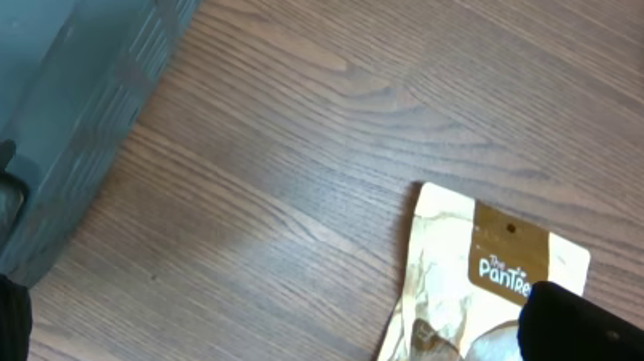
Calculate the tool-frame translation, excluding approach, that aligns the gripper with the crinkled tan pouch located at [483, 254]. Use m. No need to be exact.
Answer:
Move the gripper 0.16 meters to the right and 0.18 meters down.
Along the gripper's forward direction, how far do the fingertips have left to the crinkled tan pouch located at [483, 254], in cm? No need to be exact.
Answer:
The crinkled tan pouch located at [483, 254]: 23 centimeters.
